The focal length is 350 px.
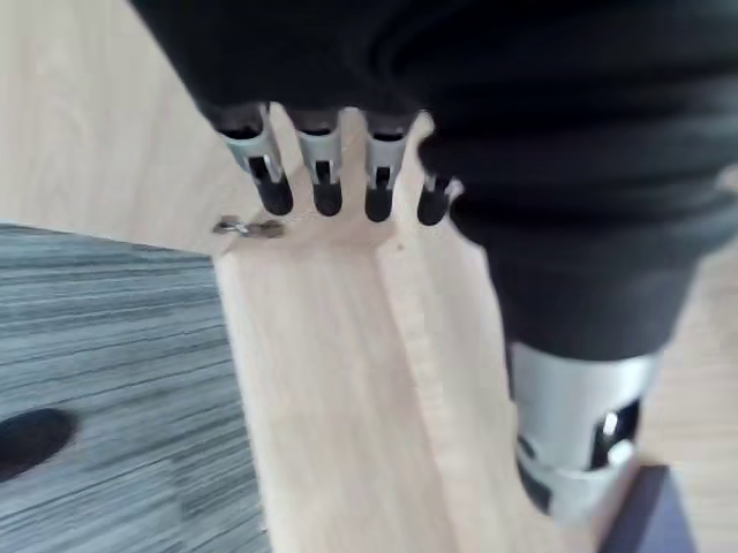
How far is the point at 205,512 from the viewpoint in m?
0.517

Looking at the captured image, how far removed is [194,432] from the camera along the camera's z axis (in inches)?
21.21

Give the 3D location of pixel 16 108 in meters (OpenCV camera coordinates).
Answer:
(-0.284, -0.139, 0.268)

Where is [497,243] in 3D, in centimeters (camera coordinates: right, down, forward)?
(1.8, -0.6, 5.2)

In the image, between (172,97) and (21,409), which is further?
(21,409)

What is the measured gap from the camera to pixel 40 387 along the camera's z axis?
444 millimetres

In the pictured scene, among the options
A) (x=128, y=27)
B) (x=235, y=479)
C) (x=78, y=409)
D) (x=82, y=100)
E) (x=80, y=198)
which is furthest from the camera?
(x=235, y=479)

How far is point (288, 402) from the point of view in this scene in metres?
0.600

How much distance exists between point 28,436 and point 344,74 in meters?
0.586

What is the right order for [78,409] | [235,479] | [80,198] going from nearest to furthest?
1. [80,198]
2. [78,409]
3. [235,479]

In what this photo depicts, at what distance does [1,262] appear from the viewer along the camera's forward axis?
0.455 meters

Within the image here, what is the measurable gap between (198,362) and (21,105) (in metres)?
0.405

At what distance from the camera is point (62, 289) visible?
0.488 m

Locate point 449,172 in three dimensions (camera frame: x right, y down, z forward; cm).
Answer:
(1.0, -1.6, 5.0)

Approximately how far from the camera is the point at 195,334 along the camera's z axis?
0.581 m

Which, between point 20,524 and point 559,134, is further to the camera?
point 20,524

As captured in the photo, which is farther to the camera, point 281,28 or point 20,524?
point 20,524

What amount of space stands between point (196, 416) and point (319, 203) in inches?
20.42

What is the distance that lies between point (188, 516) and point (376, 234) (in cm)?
54.0

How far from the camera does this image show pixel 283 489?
557mm

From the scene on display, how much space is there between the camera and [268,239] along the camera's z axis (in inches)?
22.50

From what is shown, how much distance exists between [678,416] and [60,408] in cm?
79.7

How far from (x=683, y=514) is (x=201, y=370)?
0.714 metres
